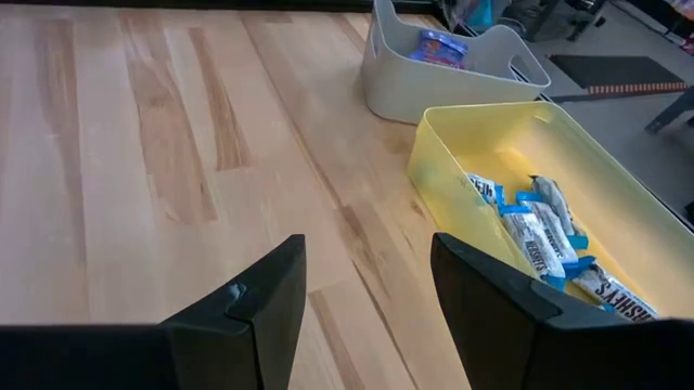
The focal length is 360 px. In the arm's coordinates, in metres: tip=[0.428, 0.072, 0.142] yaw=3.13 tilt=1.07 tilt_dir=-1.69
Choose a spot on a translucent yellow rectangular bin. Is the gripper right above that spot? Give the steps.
Translucent yellow rectangular bin: pixel (434, 141)
Spot straight below the gripper: (317, 374)
Gap right in the image ≈ 0.085 m
Gap up in the image ≈ 0.174 m
Image right, in the arm's axes = (cos(yaw), sin(yaw)) = (cos(3.13), sin(3.13)) = (-1.000, 0.012)
Image up, in the arm's axes = (-sin(yaw), cos(yaw)) = (-0.012, -1.000)
Move = gap right * image right + gap up * image up = 0.085 * (-1.000, 0.012) + 0.174 * (-0.012, -1.000) = (-0.087, -0.173) m
Goal = tip + move = (0.428, 0.072) + (-0.087, -0.173) = (0.341, -0.101) m
Distance to move = sqrt((-0.087)^2 + (-0.173)^2) = 0.194 m
Lined up (within 0.02 m)? 0.194 >= 0.02, so no
